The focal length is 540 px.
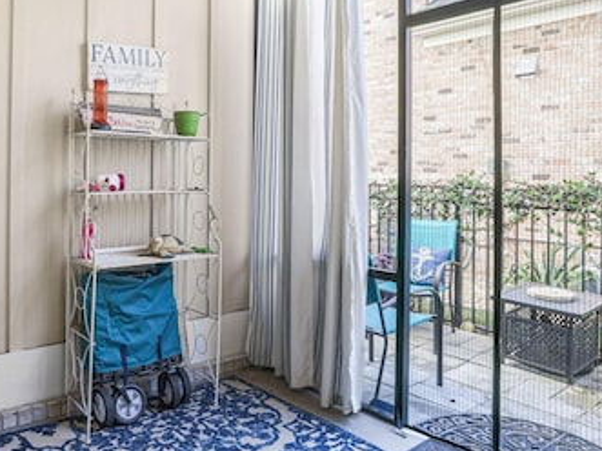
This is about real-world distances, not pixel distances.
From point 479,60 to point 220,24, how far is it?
151 cm

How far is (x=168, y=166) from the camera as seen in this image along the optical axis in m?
3.01

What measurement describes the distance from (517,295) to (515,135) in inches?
26.3

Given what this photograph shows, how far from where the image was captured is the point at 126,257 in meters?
2.68

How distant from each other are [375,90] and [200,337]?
1724 mm

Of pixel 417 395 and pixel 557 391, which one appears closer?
pixel 557 391

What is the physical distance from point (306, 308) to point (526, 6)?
70.5 inches

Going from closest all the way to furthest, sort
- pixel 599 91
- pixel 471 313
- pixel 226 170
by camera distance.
pixel 599 91, pixel 471 313, pixel 226 170

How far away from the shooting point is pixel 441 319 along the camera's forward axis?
2813mm

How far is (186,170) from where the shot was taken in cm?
310

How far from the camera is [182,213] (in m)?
3.11

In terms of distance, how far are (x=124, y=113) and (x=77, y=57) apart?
396mm

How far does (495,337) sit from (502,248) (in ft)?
1.26

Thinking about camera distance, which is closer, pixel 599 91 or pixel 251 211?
pixel 599 91

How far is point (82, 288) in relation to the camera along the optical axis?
2.59 metres

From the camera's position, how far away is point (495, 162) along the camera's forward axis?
248 centimetres

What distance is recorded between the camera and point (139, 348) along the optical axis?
2.69 meters

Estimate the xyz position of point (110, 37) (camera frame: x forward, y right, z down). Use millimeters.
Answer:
(2692, -1018, -1004)

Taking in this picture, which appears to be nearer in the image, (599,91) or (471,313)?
(599,91)

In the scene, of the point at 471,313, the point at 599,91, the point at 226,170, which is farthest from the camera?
the point at 226,170

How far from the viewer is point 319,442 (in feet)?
8.66

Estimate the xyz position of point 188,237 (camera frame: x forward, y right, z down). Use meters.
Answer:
(3.15, -0.68, 0.07)

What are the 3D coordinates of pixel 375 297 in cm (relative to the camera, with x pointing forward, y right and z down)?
(297, 36, 36)
